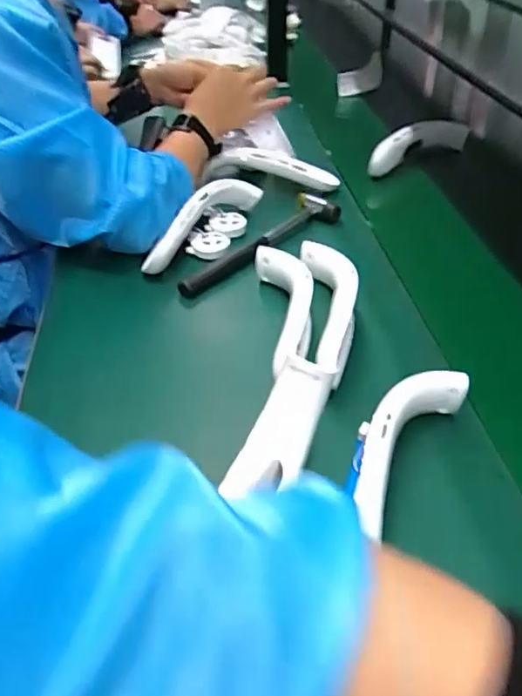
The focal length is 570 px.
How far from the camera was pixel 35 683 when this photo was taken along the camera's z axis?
0.173m

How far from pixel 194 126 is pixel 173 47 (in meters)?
0.705

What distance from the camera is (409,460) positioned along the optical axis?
0.485 m

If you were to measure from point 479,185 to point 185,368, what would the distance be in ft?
4.159

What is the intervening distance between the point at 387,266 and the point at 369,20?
208.5cm

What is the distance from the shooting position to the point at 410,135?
0.875 m

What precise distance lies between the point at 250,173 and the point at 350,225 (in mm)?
171

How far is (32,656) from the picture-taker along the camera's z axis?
0.569ft

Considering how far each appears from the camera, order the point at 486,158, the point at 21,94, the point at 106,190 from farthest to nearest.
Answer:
1. the point at 486,158
2. the point at 106,190
3. the point at 21,94

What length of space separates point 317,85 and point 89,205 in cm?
89.7

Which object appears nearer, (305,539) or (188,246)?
(305,539)

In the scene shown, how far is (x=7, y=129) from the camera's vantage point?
0.550m

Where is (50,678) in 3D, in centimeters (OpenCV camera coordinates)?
(-6.5, 10.2, 17.5)

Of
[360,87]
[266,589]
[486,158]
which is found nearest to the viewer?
[266,589]

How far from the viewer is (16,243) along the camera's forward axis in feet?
2.253

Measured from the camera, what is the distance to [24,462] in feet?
0.661

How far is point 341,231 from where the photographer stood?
0.720m

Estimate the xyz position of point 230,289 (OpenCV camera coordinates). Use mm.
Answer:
(-34, -64, 630)

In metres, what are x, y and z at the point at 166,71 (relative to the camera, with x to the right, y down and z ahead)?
(-0.141, -0.412, 0.852)

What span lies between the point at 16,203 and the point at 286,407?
14.69 inches

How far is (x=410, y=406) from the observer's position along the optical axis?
0.435 metres

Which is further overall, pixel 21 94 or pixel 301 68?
pixel 301 68

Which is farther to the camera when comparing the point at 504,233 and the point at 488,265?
the point at 504,233
